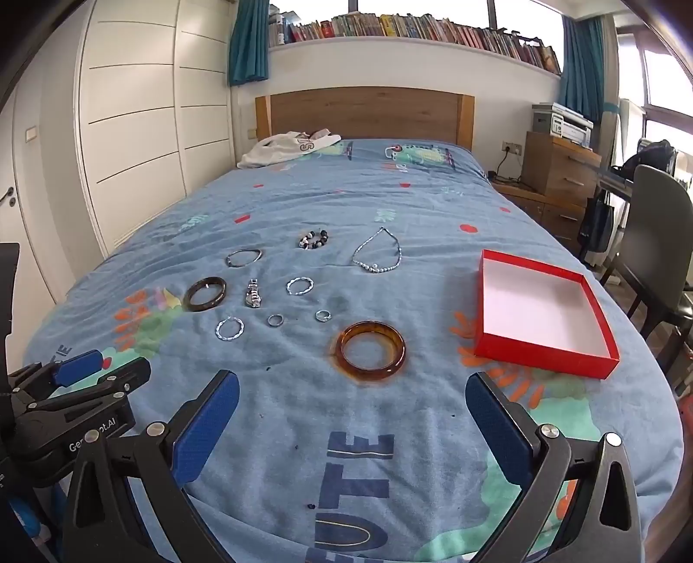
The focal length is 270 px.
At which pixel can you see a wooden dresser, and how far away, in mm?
(559, 173), 1204 mm

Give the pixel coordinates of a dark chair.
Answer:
(654, 242)

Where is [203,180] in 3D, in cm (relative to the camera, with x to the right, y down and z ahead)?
(-102.6, -78.6, 150.2)

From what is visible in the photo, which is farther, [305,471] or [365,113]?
[365,113]

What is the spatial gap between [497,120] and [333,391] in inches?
81.26

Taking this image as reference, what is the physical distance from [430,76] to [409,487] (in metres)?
2.070

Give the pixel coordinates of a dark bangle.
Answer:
[205,293]

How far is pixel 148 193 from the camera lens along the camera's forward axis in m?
1.030

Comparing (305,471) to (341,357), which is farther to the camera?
(341,357)

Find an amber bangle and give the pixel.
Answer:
(370,351)

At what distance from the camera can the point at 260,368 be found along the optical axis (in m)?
0.273

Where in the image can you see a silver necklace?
(378, 255)

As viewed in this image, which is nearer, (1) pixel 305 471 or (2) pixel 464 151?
(1) pixel 305 471

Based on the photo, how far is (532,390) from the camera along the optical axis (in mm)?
230

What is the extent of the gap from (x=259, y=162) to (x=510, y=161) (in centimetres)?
174.5

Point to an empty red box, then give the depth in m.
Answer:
[539, 309], 0.333 m

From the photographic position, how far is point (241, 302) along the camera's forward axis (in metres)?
0.363

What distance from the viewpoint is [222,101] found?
4.783 feet

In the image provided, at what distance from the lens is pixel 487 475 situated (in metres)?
0.170

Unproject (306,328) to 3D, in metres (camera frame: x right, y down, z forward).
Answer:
(-0.056, 0.041, 0.319)

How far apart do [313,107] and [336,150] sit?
1.856ft

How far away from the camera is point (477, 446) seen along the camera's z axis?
0.637ft

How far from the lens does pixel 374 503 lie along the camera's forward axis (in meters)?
0.167
